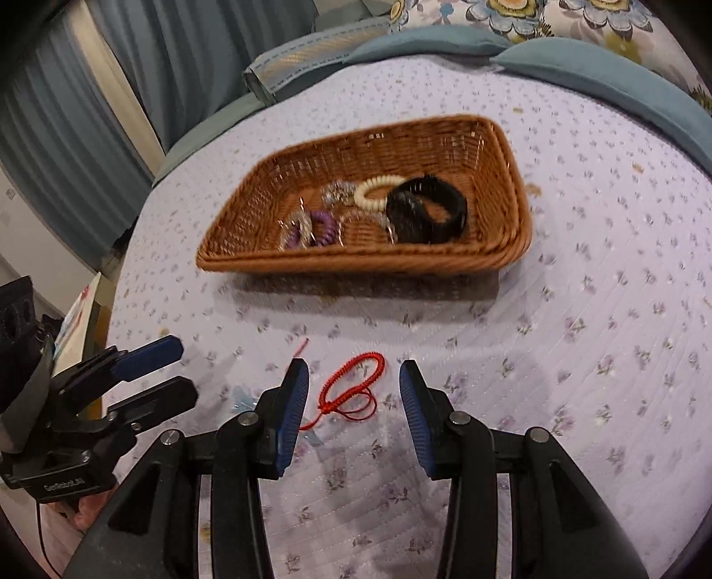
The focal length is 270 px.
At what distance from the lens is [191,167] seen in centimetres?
67.2

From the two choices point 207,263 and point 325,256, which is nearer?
point 325,256

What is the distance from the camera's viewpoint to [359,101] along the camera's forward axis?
1.663 ft

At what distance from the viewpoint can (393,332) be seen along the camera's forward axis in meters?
0.192

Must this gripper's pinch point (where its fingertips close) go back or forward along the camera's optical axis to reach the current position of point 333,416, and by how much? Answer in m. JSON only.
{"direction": "forward", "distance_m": 0.041}

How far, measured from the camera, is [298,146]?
0.294 metres

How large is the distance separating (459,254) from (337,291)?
0.116 m

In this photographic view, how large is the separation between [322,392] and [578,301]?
0.193 m

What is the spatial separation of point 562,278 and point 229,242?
0.310 meters

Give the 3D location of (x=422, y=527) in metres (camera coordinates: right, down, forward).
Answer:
(0.038, 0.128, 0.109)

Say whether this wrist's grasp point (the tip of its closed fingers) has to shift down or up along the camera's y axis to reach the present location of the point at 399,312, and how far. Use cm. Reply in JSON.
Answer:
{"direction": "up", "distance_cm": 2.5}

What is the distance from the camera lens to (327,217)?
24.8 centimetres

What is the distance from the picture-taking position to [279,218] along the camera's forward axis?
0.306 m

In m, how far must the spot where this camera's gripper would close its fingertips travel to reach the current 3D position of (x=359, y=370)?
0.056

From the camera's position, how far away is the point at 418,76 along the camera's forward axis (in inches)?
19.83

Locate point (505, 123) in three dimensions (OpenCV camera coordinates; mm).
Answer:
(233, -267, 311)

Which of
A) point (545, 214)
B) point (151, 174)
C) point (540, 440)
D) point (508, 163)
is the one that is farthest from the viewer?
point (151, 174)

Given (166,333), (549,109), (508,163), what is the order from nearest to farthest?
(508,163) < (166,333) < (549,109)

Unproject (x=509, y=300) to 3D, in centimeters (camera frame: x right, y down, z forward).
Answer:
(10.9, 0.2, 17.1)

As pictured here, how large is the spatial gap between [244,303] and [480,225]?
0.746 feet

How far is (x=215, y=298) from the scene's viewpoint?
0.892 feet

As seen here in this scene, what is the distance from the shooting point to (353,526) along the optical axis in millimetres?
120

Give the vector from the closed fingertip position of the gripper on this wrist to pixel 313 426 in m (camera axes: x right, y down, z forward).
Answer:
(-0.029, 0.050, 0.040)

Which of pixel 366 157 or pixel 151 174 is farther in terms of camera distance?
pixel 151 174

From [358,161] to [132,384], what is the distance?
381 mm

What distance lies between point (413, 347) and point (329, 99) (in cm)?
71.3

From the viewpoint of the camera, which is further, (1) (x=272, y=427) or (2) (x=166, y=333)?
(2) (x=166, y=333)
